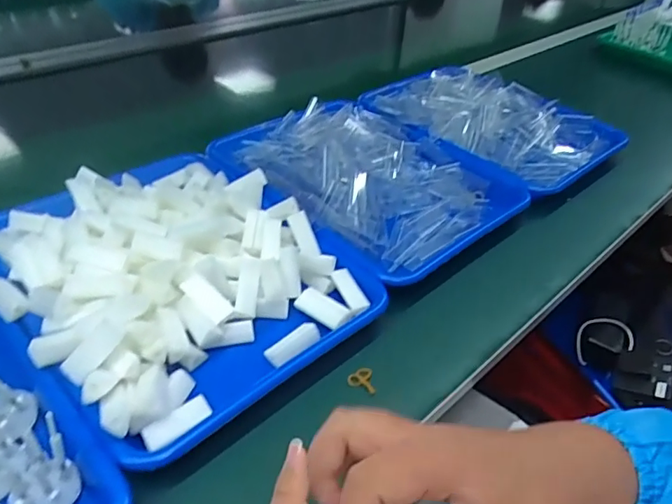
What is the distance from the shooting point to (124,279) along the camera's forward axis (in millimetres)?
417

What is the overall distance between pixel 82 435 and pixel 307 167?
35.3 centimetres

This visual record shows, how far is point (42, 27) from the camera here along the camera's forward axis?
119.1 centimetres

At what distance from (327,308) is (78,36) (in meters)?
1.138

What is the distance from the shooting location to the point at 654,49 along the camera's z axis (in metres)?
0.975

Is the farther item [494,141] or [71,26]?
[71,26]

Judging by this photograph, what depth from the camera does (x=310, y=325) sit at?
439 mm

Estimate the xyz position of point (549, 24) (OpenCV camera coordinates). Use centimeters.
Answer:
(98.5, -104.9, 235.0)

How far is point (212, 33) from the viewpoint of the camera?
116.1 cm

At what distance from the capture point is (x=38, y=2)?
115.6cm

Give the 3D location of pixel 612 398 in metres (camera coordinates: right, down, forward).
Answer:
(0.386, 0.204, 0.709)

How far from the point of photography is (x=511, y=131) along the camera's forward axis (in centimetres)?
69.7

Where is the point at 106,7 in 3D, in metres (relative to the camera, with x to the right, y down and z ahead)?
(-0.564, -0.601, 1.298)

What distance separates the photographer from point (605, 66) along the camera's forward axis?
1010 millimetres

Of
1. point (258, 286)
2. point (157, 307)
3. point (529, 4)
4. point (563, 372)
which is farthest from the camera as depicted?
point (529, 4)

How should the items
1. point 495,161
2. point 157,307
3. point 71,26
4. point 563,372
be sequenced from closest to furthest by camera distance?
point 157,307
point 495,161
point 563,372
point 71,26

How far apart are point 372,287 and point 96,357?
0.743 ft

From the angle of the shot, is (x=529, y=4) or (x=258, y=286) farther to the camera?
(x=529, y=4)

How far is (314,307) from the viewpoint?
454mm

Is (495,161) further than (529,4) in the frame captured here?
No

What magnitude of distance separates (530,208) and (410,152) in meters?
0.162

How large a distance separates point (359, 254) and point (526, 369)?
405 millimetres

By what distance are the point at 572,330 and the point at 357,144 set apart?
0.417 m
